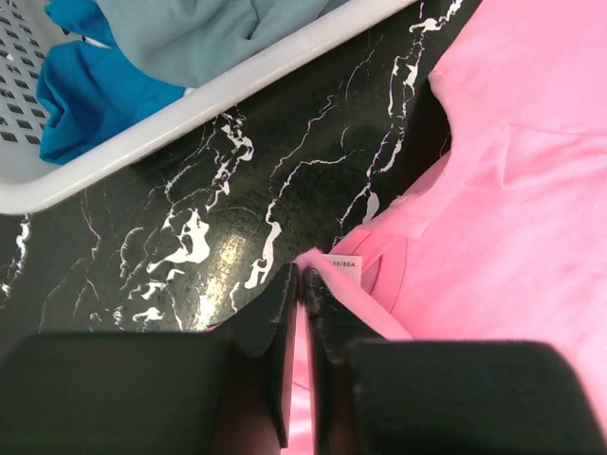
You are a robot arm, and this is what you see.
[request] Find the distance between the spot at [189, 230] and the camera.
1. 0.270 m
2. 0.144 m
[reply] 1
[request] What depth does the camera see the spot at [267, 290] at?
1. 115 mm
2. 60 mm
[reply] 1
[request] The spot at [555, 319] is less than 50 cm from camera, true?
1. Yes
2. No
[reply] 1
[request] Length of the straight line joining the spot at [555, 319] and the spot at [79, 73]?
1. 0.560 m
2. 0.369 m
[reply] 2
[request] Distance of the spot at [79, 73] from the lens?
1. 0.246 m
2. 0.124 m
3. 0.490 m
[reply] 1
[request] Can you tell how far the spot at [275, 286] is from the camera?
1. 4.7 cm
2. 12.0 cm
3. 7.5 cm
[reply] 2
